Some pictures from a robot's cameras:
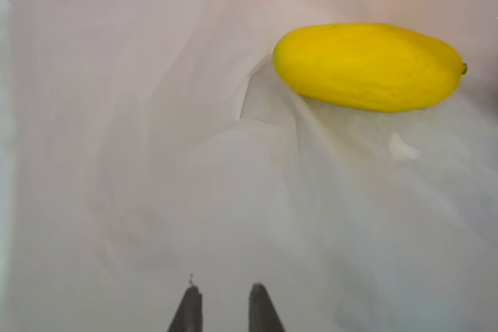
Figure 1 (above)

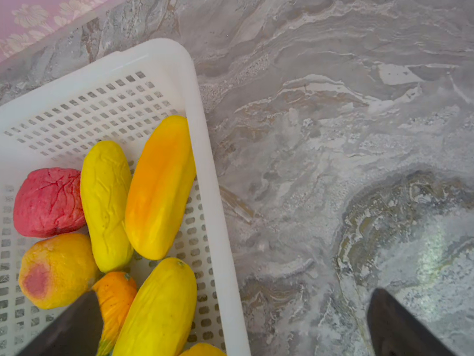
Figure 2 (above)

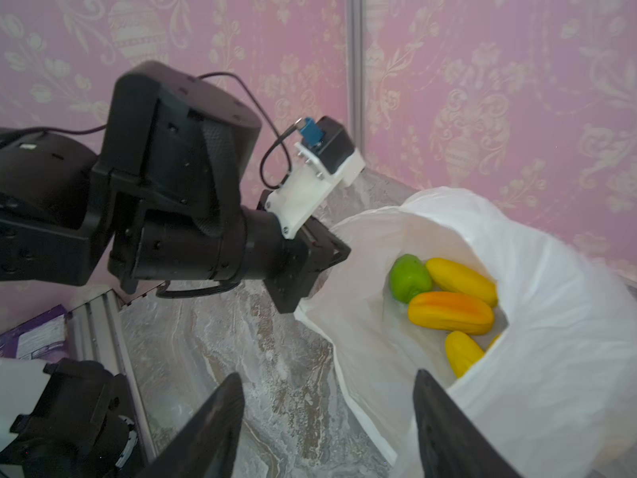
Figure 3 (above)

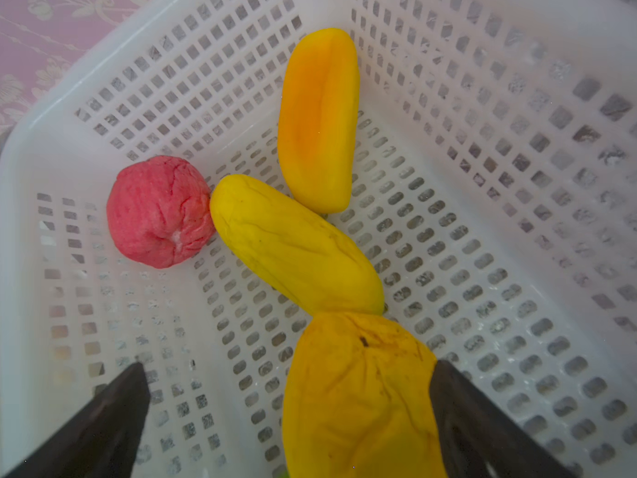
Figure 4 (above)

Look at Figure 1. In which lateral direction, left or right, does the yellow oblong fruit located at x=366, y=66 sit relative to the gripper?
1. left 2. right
2. right
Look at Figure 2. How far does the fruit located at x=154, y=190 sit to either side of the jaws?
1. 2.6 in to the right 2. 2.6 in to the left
2. 2.6 in to the left
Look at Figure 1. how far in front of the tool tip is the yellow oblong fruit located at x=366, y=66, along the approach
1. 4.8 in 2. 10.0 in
1. 4.8 in
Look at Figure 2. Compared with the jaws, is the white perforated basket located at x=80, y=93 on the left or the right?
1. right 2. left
2. left
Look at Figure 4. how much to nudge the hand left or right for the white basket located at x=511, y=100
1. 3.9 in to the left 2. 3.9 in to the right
2. 3.9 in to the right
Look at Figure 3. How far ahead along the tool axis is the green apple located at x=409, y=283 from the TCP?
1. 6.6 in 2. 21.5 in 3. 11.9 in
3. 11.9 in
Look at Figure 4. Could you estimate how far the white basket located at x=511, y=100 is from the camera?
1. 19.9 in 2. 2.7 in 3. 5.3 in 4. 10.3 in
3. 5.3 in
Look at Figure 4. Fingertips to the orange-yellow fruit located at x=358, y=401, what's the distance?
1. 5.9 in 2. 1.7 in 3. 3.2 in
2. 1.7 in
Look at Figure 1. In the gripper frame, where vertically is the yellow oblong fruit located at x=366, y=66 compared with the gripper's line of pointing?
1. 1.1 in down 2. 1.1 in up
2. 1.1 in up
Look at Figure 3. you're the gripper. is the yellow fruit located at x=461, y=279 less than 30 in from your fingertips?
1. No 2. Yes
2. Yes
